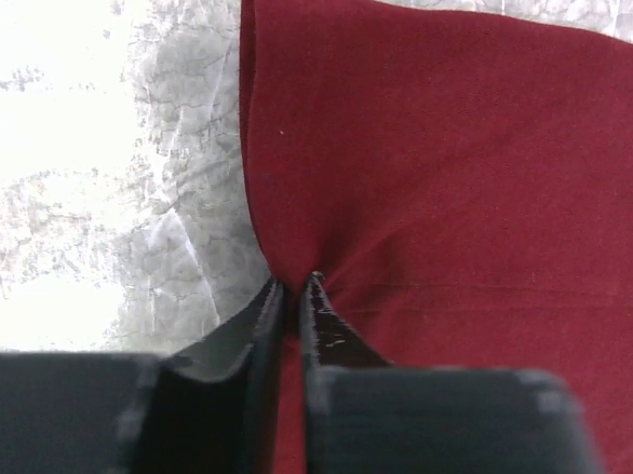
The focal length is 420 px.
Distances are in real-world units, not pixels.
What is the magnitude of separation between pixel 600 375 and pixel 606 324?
29 millimetres

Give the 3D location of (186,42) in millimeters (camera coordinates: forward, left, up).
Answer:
(123, 38, 57)

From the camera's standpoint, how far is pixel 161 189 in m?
0.132

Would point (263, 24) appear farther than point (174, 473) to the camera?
Yes

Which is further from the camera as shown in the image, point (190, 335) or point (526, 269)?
point (526, 269)

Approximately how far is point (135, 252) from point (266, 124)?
59 millimetres

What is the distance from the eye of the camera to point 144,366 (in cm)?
3.4

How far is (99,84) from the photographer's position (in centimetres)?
12.0

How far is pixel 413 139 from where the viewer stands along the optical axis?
0.148m

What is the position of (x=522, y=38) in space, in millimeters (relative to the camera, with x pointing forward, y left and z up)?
(146, -71, 69)

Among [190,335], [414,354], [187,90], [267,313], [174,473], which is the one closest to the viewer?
[174,473]

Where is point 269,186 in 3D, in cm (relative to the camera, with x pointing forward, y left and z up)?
(13.7, 1.5, 1.6)

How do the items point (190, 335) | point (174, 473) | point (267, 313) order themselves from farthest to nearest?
point (190, 335) → point (267, 313) → point (174, 473)

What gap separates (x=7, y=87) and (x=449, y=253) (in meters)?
0.152

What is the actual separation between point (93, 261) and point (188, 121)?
0.176 feet

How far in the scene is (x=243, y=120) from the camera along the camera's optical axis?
131 mm

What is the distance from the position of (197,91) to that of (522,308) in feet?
0.511

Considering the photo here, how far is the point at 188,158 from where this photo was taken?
0.434 feet

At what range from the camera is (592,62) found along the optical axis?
6.21 inches

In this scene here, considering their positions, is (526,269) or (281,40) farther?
(526,269)

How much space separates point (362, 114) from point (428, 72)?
0.087 ft

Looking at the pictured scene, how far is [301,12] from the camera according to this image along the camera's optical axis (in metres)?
0.122

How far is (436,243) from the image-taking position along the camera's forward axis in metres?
0.160
